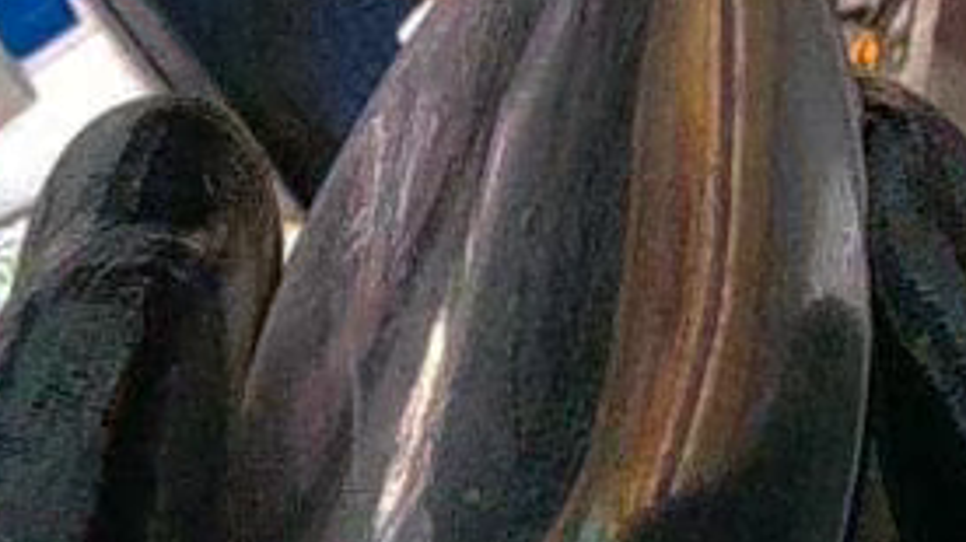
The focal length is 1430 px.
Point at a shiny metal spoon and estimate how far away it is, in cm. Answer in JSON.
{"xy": [554, 403], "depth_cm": 6.9}
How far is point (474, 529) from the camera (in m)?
0.069
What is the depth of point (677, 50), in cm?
8.1
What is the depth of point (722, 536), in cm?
6.6
